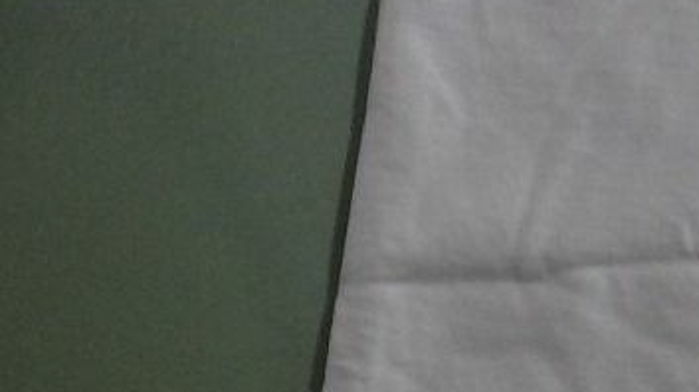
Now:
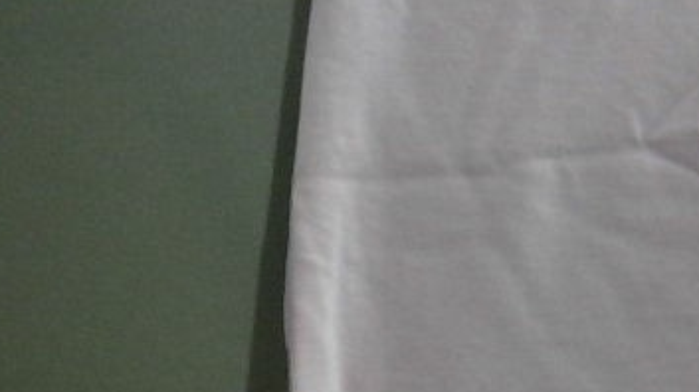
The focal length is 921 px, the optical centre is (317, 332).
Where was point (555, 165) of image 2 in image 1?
[605, 273]
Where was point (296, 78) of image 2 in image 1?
[352, 185]
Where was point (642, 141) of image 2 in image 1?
[693, 252]
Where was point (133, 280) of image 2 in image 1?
[187, 382]
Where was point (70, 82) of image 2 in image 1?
[131, 185]
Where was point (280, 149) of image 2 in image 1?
[334, 255]
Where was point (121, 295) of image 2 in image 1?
out of view
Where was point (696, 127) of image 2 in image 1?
out of view
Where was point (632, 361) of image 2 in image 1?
out of view
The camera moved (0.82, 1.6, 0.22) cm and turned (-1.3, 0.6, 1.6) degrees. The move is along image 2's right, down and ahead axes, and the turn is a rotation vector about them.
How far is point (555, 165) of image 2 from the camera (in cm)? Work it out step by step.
Match in image 1: (605, 273)
Lens distortion: small
Corrected for the turn = (605, 273) rotated by (1.3, -0.6, -1.6) degrees = (593, 244)
Disparity in y = 244 − 165 = 79 px
Pixels from centre = 244 − 332 = -88 px
Depth = (focal length × move down − pixels from centre × move ahead) ÷ disparity = (921 × 1.6 − (-88) × 0.22) ÷ 79 = (1473.6 − (-19.36)) ÷ 79 = 1492.96 ÷ 79 = 18.9 cm
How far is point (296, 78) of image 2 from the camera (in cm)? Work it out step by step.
Match in image 1: (352, 185)
Lens distortion: small
Corrected for the turn = (352, 185) rotated by (1.3, -0.6, -1.6) degrees = (338, 163)
Disparity in y = 163 − 78 = 85 px
Pixels from centre = 163 − 332 = -169 px
Depth = (focal length × move down − pixels from centre × move ahead) ÷ disparity = (921 × 1.6 − (-169) × 0.22) ÷ 85 = (1473.6 − (-37.18)) ÷ 85 = 1510.78 ÷ 85 = 17.8 cm
